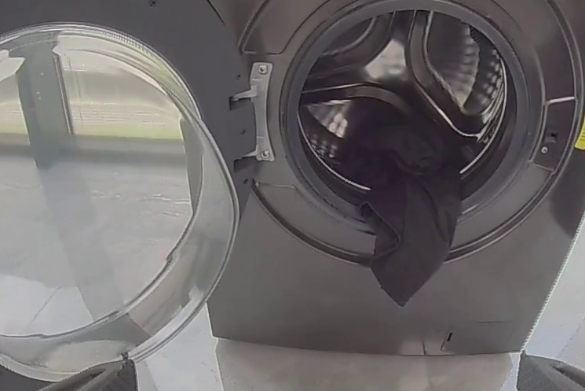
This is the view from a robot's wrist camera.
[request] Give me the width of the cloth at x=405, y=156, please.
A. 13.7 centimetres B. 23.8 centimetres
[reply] A
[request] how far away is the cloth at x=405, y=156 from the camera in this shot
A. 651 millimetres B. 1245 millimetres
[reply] A
